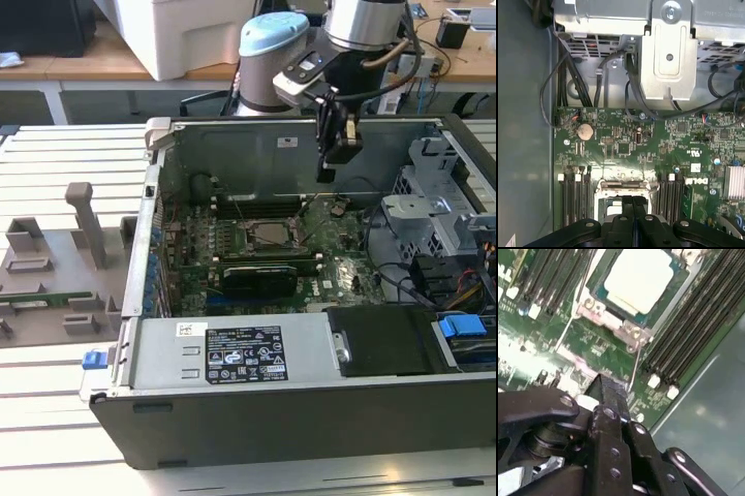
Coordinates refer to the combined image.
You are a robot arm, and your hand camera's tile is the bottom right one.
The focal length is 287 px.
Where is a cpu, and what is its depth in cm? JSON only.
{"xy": [639, 275], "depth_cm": 22.1}
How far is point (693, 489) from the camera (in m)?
0.11
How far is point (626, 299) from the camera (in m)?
0.23
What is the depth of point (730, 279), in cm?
22.7
